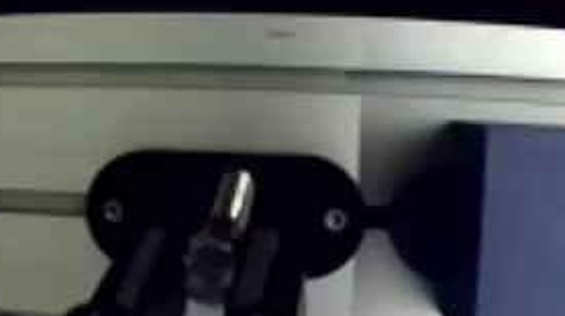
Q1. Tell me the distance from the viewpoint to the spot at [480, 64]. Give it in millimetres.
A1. ~282 mm

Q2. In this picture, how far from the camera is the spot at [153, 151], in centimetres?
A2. ~28.8 cm

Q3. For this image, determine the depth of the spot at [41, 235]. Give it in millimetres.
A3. ~301 mm

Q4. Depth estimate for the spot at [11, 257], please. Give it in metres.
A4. ~0.302 m

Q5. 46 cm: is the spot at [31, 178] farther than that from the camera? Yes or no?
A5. No

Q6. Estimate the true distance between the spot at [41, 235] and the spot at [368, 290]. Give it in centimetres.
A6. ~13.0 cm

